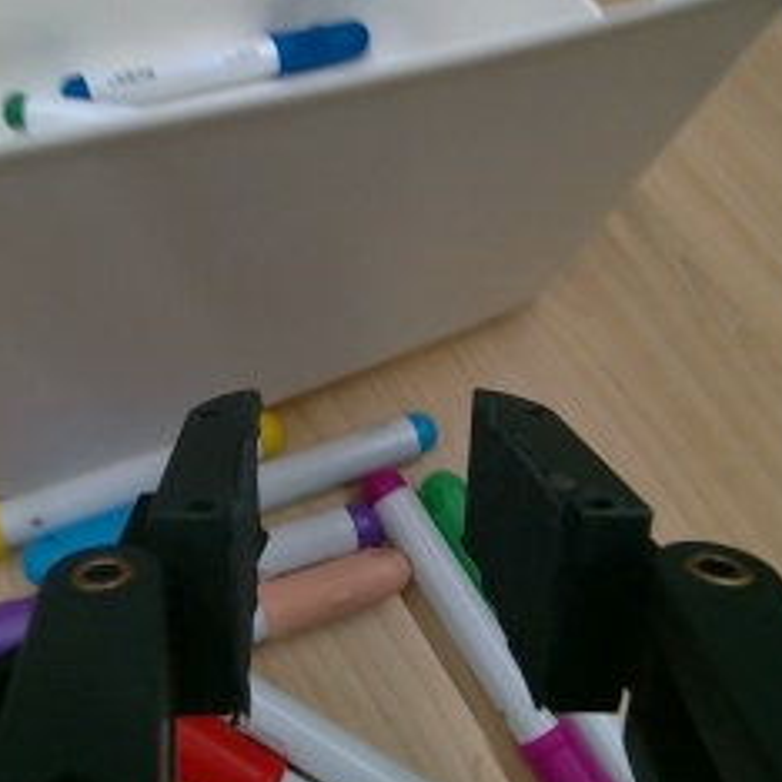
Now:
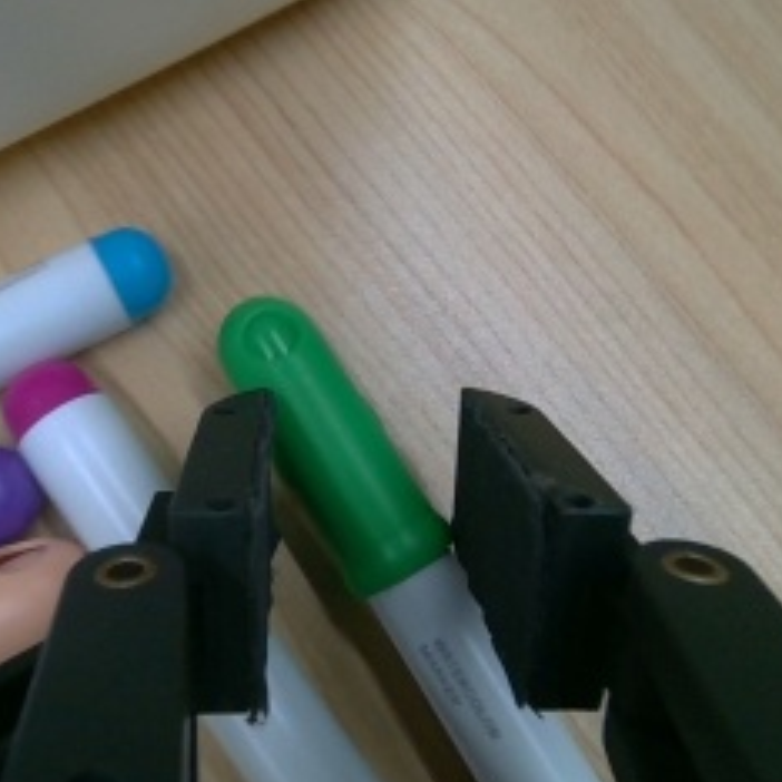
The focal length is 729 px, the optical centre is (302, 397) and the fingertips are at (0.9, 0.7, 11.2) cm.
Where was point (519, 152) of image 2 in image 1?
[591, 401]
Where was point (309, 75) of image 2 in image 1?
[495, 354]
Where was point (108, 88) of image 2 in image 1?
[403, 347]
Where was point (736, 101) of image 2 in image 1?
[694, 388]
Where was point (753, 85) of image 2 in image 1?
[702, 381]
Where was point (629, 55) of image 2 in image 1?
[643, 358]
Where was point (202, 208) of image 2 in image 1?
[444, 409]
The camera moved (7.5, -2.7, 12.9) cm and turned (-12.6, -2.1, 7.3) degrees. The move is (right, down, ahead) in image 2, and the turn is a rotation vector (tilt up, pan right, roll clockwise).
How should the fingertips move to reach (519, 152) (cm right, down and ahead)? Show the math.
Match in image 1: (591, 401)
Lens distortion: small
Without the rotation = (591, 401) rotated by (12.6, 2.1, -7.3) degrees = (619, 197)
Disparity in x = 619 − 519 = 100 px
Pixels from centre = 619 − 302 = 317 px
Depth = (focal length × move right − pixels from centre × move ahead) / disparity = (729 × 7.5 − 317 × 12.9) / 100 = (5467.5 − 4089.3) / 100 = 1378.2 / 100 = 13.8 cm
Right of the camera = (x − centre x) × depth / focal length = (519 − 302) × 13.8 / 729 = 4.1 cm
Down from the camera = (y − centre y) × depth / focal length = (152 − 397) × 13.8 / 729 = -4.6 cm
Offset = (right, down, depth) − fingertips = (4.1, -4.6, 13.8) − (0.9, 0.7, 11.2) = (3.2, -5.3, 2.6) cm
Would closing now pinch that exact spot? no
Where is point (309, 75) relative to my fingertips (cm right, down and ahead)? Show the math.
Match in image 1: (495, 354)
Lens distortion: small
Without the rotation = (495, 354) rotated by (12.6, 2.1, -7.3) degrees = (515, 160)
Disparity in x = 515 − 309 = 206 px
Pixels from centre = 515 − 302 = 213 px
Depth = (focal length × move right − pixels from centre × move ahead) / disparity = (729 × 7.5 − 213 × 12.9) / 206 = (5467.5 − 2747.7) / 206 = 2719.8 / 206 = 13.2 cm
Right of the camera = (x − centre x) × depth / focal length = (309 − 302) × 13.2 / 729 = 0.1 cm
Down from the camera = (y − centre y) × depth / focal length = (75 − 397) × 13.2 / 729 = -5.8 cm
Offset = (right, down, depth) − fingertips = (0.1, -5.8, 13.2) − (0.9, 0.7, 11.2) = (-0.8, -6.5, 2.0) cm
Would closing now pinch that exact spot? no
